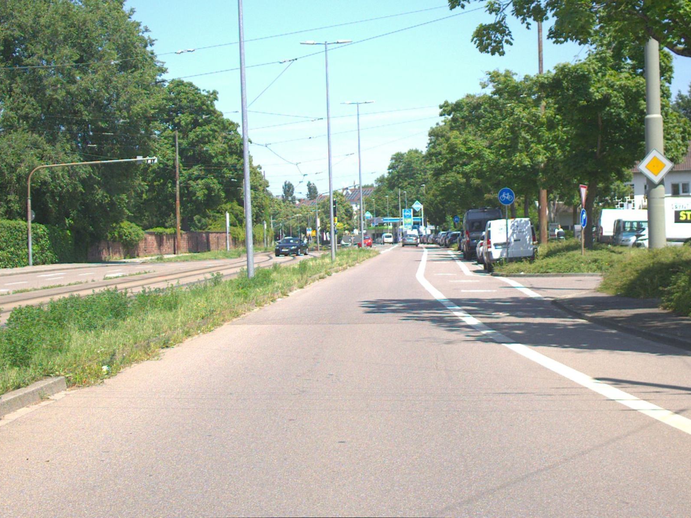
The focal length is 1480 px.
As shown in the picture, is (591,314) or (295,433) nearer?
(295,433)

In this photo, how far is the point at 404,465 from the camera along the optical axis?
31.9ft

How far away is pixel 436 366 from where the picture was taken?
1631cm

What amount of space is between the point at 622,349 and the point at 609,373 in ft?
10.0

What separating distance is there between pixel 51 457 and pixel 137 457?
60cm

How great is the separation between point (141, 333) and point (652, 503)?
37.0 ft

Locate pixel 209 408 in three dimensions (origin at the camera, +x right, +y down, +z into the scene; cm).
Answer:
(-117, 128, 1270)

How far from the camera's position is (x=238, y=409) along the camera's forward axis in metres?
12.6

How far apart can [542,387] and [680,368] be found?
2.34 m

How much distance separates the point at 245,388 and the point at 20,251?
64.5 meters

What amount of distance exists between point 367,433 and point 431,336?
9.36m

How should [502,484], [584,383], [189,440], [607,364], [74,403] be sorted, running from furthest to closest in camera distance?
[607,364] > [584,383] > [74,403] > [189,440] > [502,484]

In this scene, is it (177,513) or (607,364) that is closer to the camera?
(177,513)

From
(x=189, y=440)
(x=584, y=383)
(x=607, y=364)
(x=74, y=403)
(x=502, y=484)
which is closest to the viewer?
(x=502, y=484)

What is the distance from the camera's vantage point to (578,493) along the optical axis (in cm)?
859

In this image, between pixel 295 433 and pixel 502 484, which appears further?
pixel 295 433

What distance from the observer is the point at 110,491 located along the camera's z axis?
28.7 feet

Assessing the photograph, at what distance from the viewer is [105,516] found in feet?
26.1

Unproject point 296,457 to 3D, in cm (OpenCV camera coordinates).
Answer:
(-34, 135, 1012)

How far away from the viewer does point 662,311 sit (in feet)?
78.7

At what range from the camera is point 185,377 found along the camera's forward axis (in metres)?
15.3

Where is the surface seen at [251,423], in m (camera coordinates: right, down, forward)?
(-0.75, 1.30, 11.76)

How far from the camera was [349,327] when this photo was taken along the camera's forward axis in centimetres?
2229
